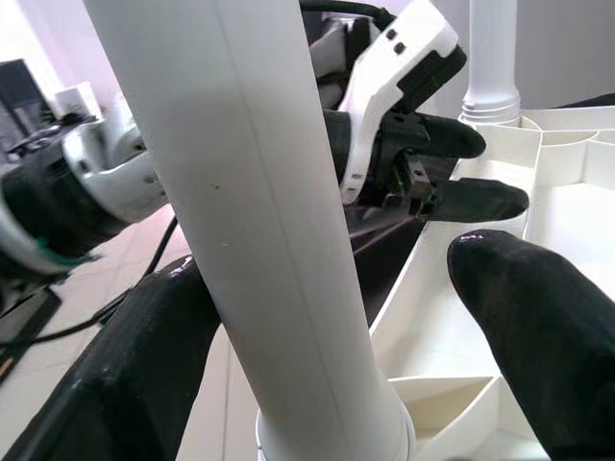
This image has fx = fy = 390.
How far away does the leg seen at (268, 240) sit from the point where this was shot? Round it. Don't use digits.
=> Seven centimetres
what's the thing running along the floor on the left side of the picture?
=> a black cable
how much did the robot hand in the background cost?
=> can't tell from the photo
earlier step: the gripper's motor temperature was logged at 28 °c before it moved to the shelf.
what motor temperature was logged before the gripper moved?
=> 28 °c
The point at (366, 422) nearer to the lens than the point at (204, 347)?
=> No
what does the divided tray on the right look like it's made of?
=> white plastic
